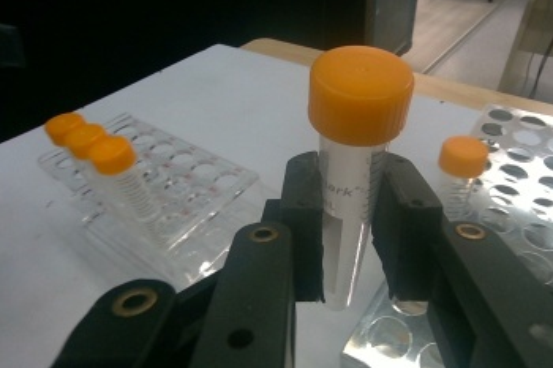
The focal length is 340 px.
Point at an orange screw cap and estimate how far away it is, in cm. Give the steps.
Pixel: (111, 150)
Endpoints: (93, 165), (129, 146)
Span in the image = √((129 - 93)² + (165 - 146)²) = 41 px
True span ≈ 2.0 cm
Distance = focal length × true span / span in the image = 340 × 2.0 / 41 = 16.6 cm
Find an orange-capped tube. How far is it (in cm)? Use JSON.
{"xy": [361, 89], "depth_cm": 5.7}
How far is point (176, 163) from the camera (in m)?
0.254
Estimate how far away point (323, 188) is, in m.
0.084
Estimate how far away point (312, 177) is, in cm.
8.6
